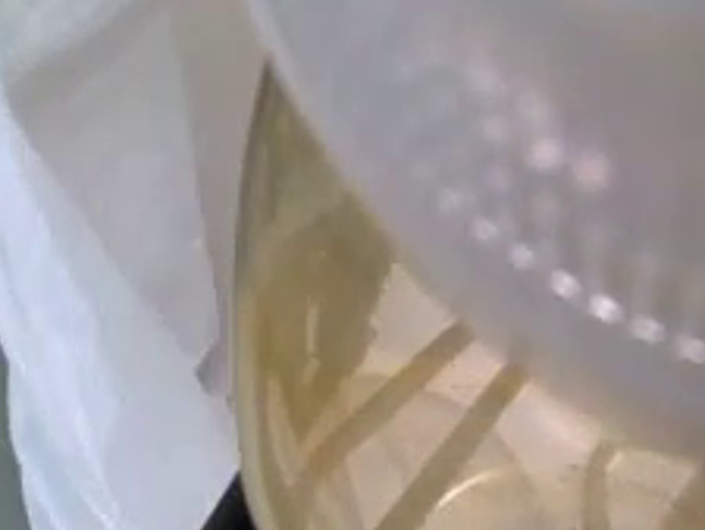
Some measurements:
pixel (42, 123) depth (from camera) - 21 centimetres
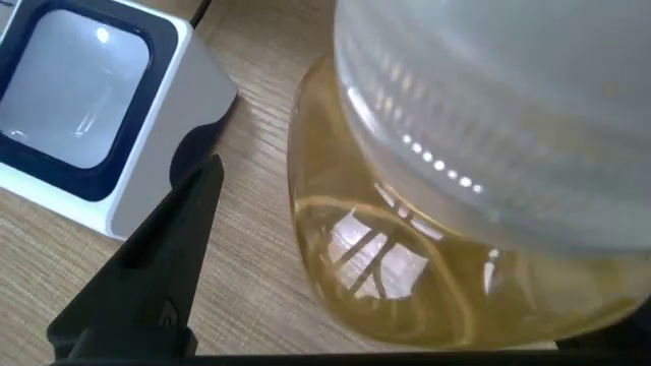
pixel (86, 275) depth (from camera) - 19 centimetres
